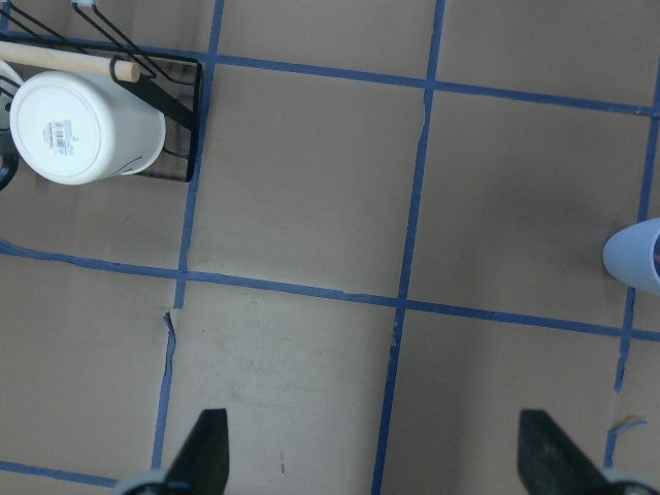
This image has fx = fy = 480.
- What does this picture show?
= A pale surface marked into a grid with blue tape, with a black wire rack holding white dishware at the upper left, a light blue cup-like object at the right edge, and two dark gripper fingers at the bottom.
- how much further does the gripper need to advance to be level with the cup at (634, 257)
Use cm. Digits only.
= 28.1
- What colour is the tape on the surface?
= Blue
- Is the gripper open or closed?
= Open
- Does the end effector have to travel left to line up with the cup at (634, 257)? Answer yes or no.
= No
